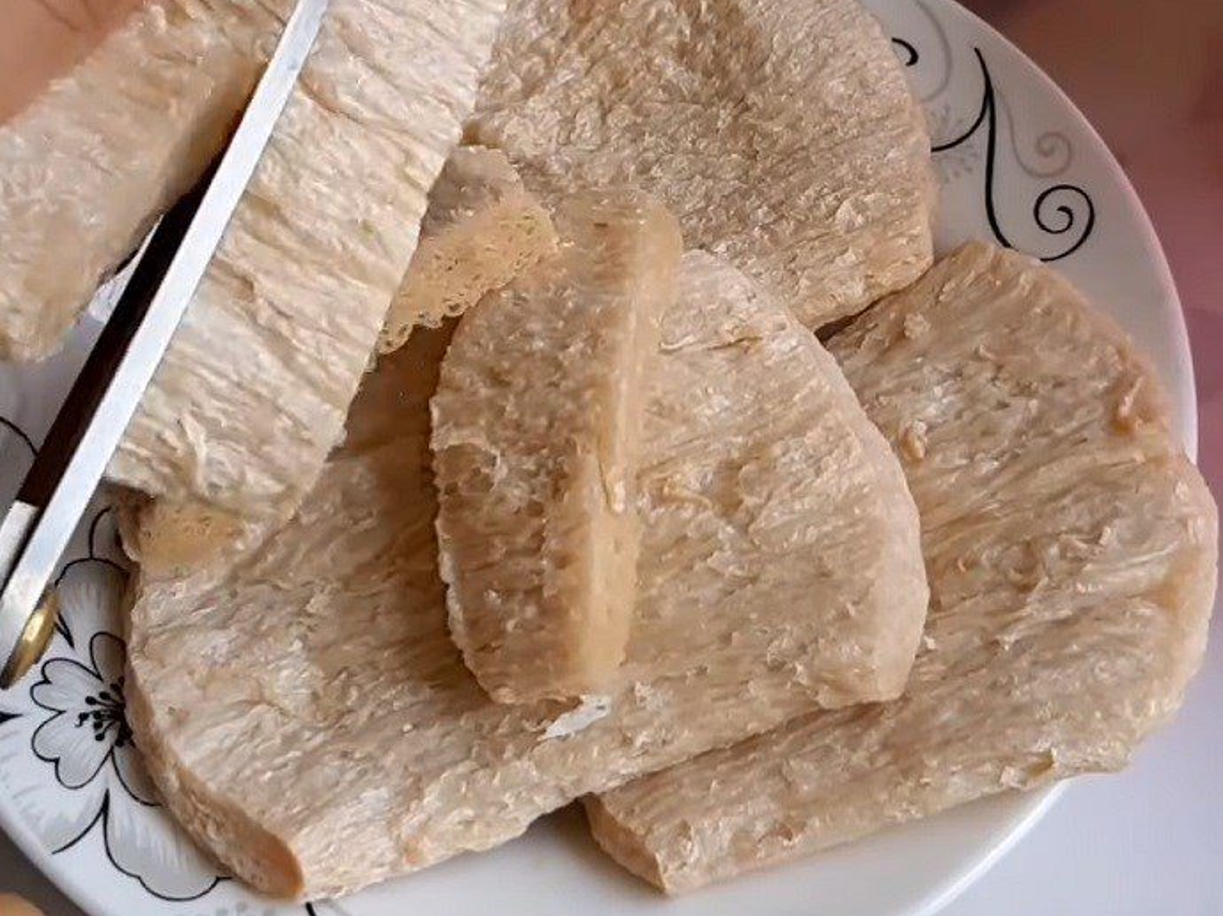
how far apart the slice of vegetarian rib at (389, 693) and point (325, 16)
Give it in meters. About 0.081 m.
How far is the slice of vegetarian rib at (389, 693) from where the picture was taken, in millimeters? About 288 mm from the camera.
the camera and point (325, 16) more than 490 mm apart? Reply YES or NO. NO
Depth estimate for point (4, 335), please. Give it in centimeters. 25.6 cm from the camera.
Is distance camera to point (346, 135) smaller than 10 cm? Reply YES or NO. NO
